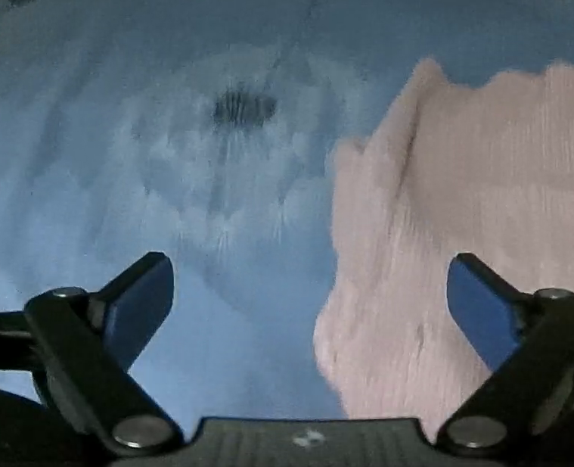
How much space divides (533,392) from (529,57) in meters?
0.357

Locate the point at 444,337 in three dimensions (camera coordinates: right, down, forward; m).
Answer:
(0.061, 0.042, 0.217)

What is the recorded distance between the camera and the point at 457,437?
6.5 centimetres

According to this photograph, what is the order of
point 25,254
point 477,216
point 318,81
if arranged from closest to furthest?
point 477,216
point 25,254
point 318,81

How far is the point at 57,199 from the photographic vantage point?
0.348 m

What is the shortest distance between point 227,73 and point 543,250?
0.850 ft

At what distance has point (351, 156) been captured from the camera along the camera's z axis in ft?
1.043

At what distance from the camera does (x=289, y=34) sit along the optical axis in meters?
0.427

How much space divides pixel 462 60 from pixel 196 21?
0.232m

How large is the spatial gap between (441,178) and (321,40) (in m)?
0.176

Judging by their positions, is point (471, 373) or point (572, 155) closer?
point (471, 373)

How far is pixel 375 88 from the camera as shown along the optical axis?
367mm

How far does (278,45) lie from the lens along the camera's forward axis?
0.420 m

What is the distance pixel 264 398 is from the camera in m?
0.250

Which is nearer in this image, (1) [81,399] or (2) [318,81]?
(1) [81,399]

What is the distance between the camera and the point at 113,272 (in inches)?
12.07

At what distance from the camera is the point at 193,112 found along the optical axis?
1.246 ft

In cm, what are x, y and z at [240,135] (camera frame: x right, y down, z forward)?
(-2.9, -6.1, 35.5)

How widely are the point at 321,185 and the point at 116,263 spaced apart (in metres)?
0.123

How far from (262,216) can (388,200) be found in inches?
2.88

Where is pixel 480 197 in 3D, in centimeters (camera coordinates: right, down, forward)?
(10.1, -1.7, 28.6)

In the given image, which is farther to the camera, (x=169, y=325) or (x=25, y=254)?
(x=25, y=254)

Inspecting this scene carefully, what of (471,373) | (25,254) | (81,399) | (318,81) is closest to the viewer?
(81,399)
